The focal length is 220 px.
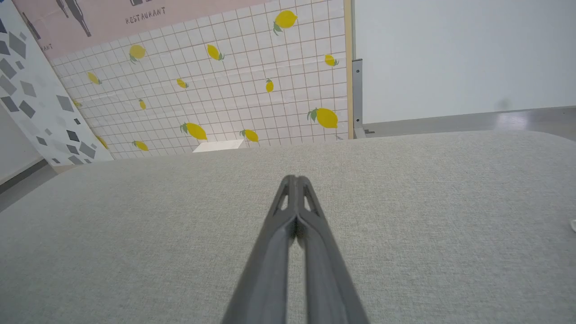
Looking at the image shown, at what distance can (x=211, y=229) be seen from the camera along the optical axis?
0.841ft

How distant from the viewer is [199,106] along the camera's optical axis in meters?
0.938

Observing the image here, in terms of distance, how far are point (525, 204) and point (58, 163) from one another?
1940 millimetres

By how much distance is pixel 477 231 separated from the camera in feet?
0.653

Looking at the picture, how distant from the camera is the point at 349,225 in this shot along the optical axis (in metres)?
0.229

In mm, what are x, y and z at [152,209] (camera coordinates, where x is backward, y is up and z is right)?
(-306, -68, -188)

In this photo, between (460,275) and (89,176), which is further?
(89,176)

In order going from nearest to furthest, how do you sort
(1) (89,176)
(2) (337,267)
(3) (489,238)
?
(2) (337,267) < (3) (489,238) < (1) (89,176)

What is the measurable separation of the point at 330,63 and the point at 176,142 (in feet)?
2.583

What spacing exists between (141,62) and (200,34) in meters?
0.287

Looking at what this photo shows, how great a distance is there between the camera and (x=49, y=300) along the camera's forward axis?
0.695 ft

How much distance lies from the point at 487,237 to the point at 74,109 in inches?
59.03

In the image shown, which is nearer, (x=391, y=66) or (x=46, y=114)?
(x=391, y=66)

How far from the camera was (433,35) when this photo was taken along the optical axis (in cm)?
82.8

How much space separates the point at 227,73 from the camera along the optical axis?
84.0 cm

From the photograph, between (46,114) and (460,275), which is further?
(46,114)

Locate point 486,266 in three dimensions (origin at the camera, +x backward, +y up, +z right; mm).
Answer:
(-173, -85, 159)

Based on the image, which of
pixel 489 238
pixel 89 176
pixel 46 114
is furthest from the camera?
pixel 46 114

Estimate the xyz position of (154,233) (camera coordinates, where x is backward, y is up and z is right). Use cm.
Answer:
(-26.6, -8.8, -16.2)

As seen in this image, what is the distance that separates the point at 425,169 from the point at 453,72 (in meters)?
0.855

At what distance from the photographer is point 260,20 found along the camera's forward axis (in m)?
0.729

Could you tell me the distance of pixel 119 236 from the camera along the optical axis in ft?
0.888

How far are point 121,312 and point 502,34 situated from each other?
4.161 ft
